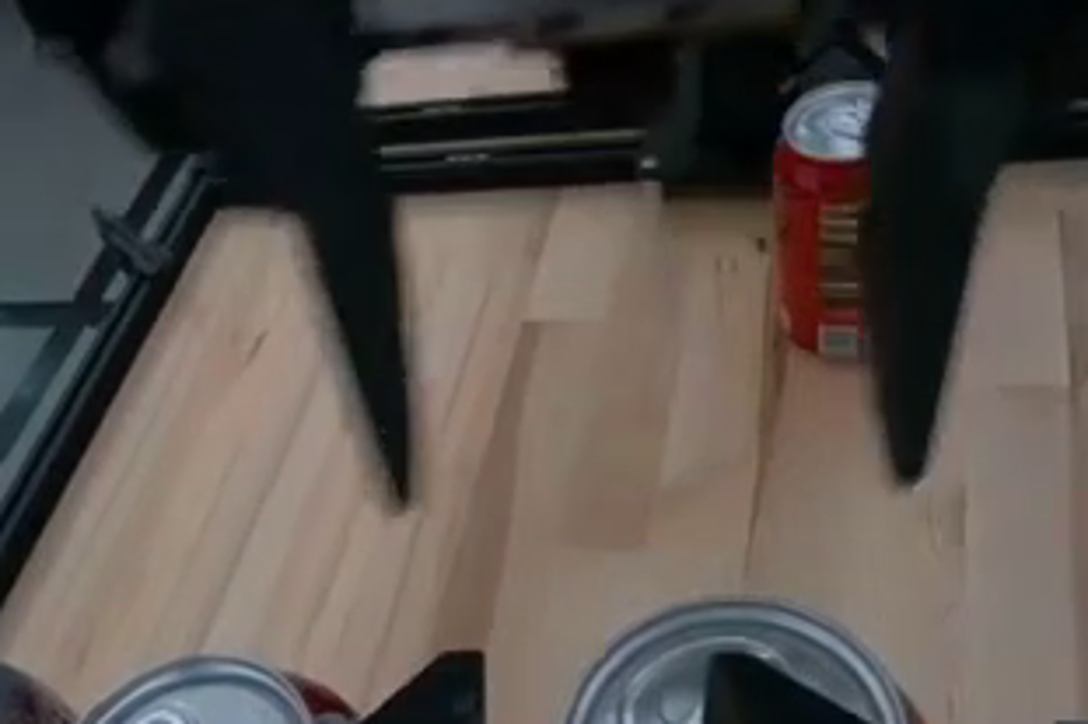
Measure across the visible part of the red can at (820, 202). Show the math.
Actual size ≈ 12.1 cm
Endpoints: (813, 350), (827, 85)
Apparent size = √((827 - 813)² + (350 - 85)²) = 265 px
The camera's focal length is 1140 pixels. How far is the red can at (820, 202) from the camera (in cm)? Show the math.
Distance = focal length · actual size / apparent size = 1140 · 12.1 / 265 = 52.1 cm
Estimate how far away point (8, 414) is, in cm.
209.7
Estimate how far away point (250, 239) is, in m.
0.747
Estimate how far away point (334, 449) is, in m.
0.610
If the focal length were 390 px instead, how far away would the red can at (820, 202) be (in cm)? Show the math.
Distance = focal length · actual size / apparent size = 390 · 12.1 / 265 = 17.8 cm
